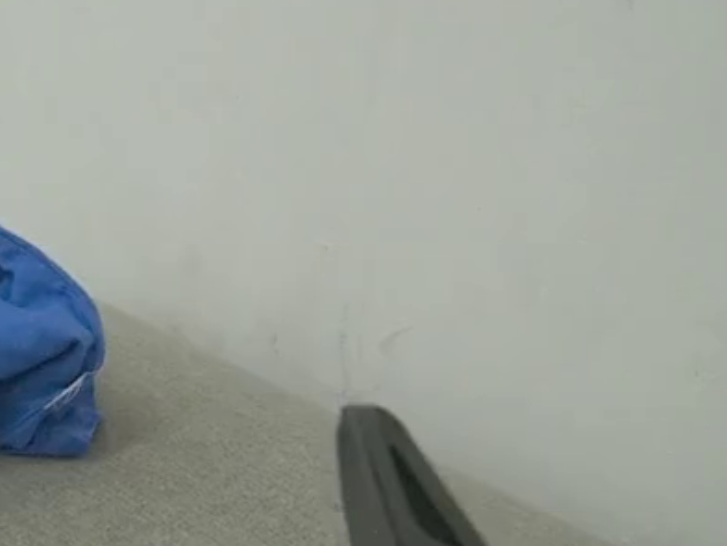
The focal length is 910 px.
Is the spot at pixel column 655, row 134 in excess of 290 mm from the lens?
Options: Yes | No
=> Yes
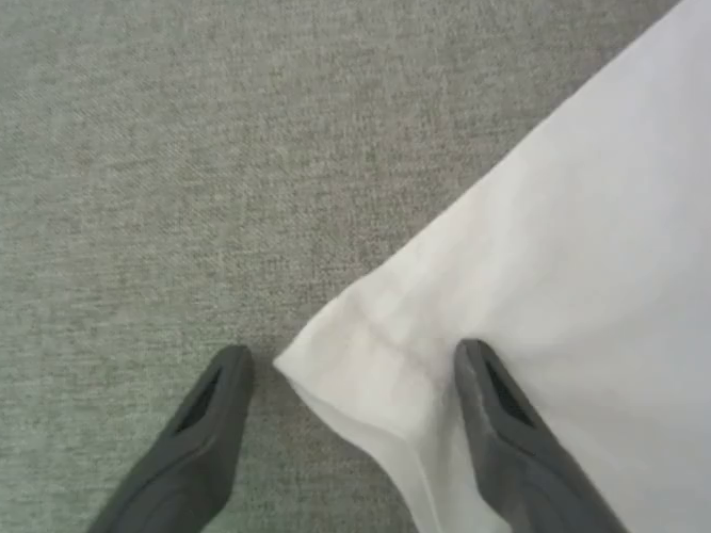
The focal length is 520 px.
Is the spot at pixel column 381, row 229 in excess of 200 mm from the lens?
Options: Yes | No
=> No
